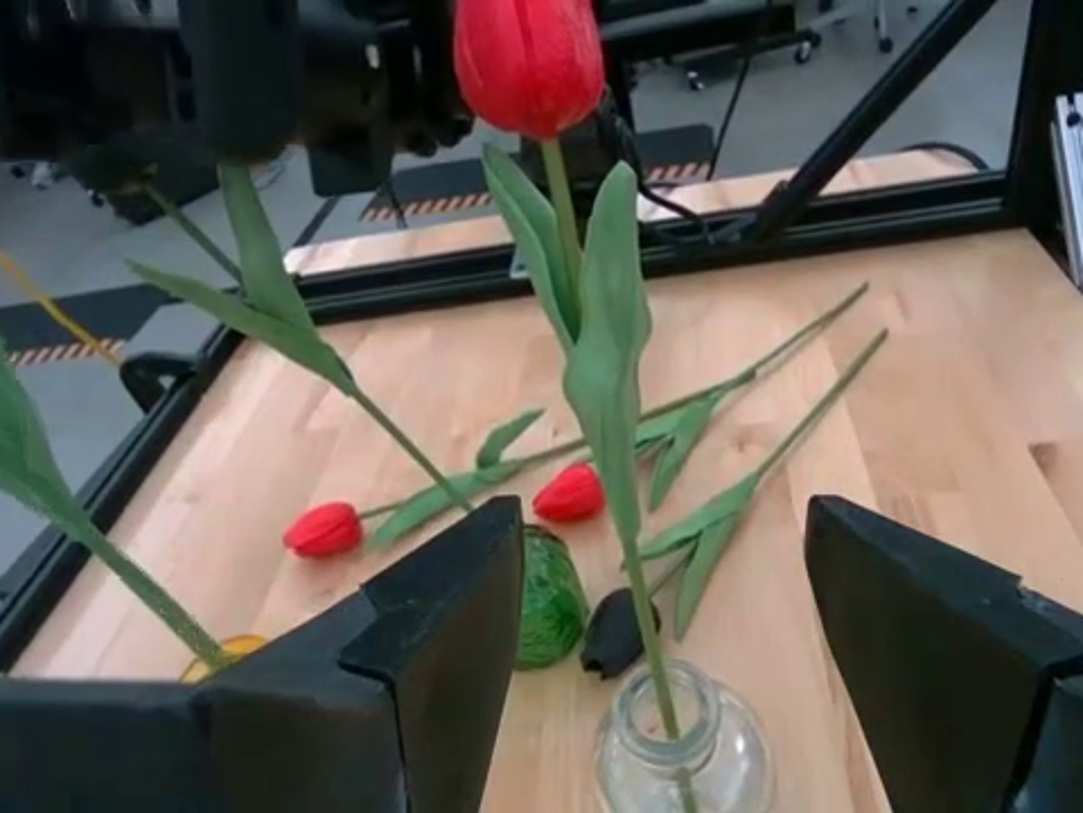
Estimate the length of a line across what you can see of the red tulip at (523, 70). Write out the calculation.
Real size ≈ 3.4 cm
Opposite edges: (456, 70), (603, 70)
Size in pixels = 603 − 456 = 147 px
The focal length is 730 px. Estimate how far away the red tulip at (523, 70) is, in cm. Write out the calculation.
Depth = focal length × real size / size in pixels = 730 × 3.4 / 147 = 16.9 cm
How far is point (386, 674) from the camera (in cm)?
5.9
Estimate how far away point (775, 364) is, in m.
0.54
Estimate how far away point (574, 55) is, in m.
0.16
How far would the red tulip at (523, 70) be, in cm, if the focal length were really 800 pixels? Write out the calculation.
Depth = focal length × real size / size in pixels = 800 × 3.4 / 147 = 18.5 cm
